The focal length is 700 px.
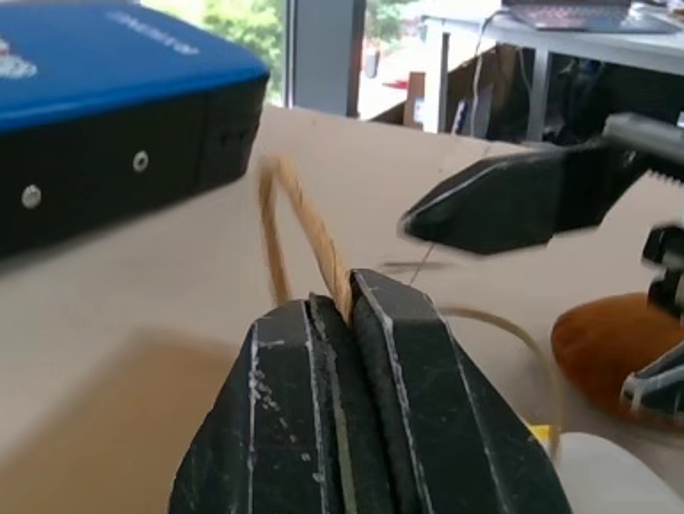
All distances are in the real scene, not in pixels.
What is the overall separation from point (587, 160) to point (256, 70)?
370mm

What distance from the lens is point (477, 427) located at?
65 mm

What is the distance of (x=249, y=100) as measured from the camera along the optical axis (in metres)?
0.53

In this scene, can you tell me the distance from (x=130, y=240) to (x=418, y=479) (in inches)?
17.17

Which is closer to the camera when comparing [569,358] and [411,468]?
[411,468]

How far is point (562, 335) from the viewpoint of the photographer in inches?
14.47

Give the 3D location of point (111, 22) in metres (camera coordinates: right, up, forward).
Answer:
(-0.181, 0.186, 0.538)

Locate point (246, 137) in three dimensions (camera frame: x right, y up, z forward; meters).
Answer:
(-0.075, 0.094, 0.549)

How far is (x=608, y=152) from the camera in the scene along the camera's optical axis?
0.678 ft

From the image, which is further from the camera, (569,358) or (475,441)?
(569,358)

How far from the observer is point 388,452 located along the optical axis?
0.06 meters

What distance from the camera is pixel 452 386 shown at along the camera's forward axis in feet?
0.23

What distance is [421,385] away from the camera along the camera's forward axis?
68mm

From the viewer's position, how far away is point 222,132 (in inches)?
20.48

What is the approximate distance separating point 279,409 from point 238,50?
1.734 ft

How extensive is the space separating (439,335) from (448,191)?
0.12 metres

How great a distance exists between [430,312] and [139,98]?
1.298ft

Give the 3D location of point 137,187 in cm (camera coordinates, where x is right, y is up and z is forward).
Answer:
(-14.0, 4.8, 47.3)

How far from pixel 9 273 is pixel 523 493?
1.379 feet

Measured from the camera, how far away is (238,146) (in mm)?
545
